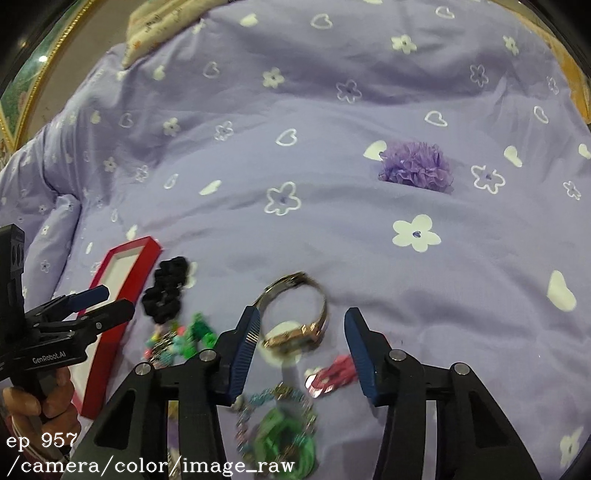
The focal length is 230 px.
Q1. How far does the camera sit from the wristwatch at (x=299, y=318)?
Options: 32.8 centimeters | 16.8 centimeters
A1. 16.8 centimeters

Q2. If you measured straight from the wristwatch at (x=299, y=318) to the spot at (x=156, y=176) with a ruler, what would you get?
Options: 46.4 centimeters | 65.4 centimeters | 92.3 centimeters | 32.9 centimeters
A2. 46.4 centimeters

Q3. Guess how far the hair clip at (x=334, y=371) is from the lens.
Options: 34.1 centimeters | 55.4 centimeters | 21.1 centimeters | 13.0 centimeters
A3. 13.0 centimeters

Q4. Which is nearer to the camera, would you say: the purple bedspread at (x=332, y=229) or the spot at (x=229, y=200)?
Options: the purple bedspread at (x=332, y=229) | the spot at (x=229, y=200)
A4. the purple bedspread at (x=332, y=229)

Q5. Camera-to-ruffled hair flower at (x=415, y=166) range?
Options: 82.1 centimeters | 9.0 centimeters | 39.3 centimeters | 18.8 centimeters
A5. 18.8 centimeters

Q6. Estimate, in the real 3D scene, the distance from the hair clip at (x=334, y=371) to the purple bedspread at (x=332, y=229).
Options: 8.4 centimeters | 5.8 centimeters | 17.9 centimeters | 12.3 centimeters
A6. 12.3 centimeters

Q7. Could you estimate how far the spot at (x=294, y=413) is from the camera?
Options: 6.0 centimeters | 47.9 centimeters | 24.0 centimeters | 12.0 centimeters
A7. 12.0 centimeters

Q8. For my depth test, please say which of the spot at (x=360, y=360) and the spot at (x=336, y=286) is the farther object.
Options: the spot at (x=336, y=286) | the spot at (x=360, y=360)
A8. the spot at (x=336, y=286)

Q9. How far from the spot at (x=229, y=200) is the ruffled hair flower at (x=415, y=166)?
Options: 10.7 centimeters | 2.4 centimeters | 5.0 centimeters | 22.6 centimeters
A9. 22.6 centimeters

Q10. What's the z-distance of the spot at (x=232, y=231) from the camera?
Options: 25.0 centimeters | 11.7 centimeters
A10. 25.0 centimeters

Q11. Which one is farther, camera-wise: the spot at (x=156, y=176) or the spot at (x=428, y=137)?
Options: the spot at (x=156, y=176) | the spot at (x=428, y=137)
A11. the spot at (x=156, y=176)

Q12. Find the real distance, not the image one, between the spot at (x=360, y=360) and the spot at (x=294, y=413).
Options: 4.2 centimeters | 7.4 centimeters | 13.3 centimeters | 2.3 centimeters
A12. 7.4 centimeters

